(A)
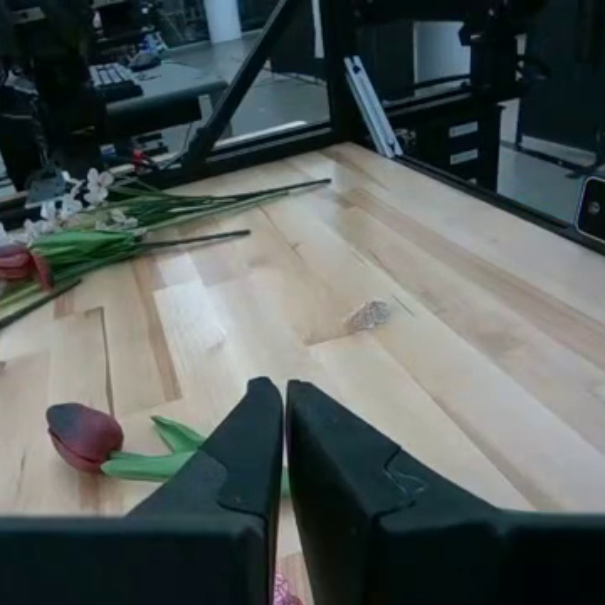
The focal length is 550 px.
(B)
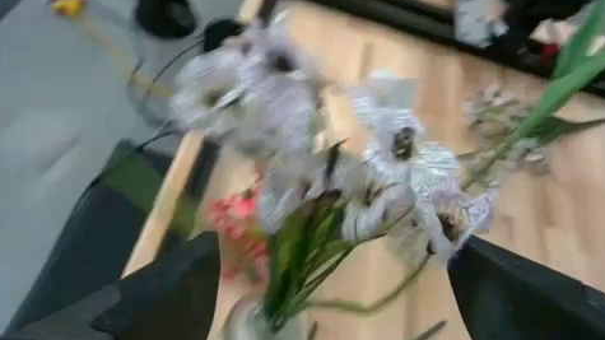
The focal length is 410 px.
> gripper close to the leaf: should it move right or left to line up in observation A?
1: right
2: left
2
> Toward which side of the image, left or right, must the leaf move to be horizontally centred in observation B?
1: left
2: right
1
